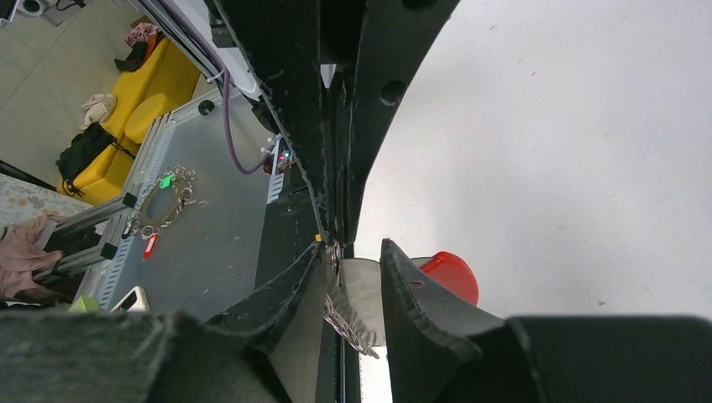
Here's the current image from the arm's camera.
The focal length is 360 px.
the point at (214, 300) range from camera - 20.7 inches.
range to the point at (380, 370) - 14.4 inches.
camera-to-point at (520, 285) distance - 13.7 inches.
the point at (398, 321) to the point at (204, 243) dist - 23.0 inches.
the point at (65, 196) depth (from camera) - 88.5 inches.
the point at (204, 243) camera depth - 23.9 inches.
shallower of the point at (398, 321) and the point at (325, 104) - The point at (398, 321).
